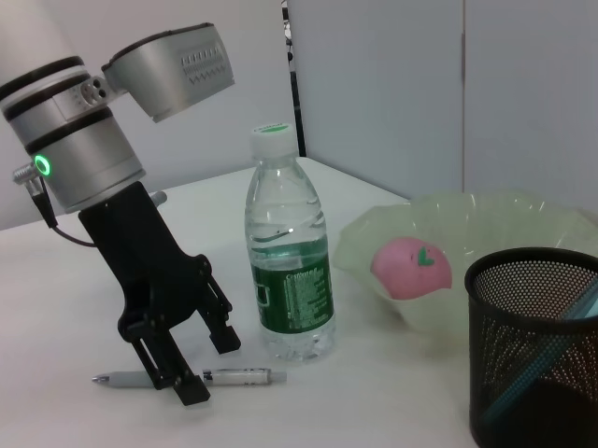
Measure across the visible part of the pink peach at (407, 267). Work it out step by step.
Physical size ≈ 5.9 cm
Endpoints: (377, 277), (445, 256)
Size in pixels = √((445 − 377)² + (277 − 256)²) = 71 px
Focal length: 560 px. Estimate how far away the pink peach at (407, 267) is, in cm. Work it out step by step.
Distance from the camera = focal length × physical size ÷ size in pixels = 560 × 5.9 ÷ 71 = 46.5 cm
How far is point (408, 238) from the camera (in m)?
0.482
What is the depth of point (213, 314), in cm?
42.4
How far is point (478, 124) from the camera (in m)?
0.583
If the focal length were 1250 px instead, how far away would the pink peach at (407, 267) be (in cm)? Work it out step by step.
Distance from the camera = focal length × physical size ÷ size in pixels = 1250 × 5.9 ÷ 71 = 103.9 cm
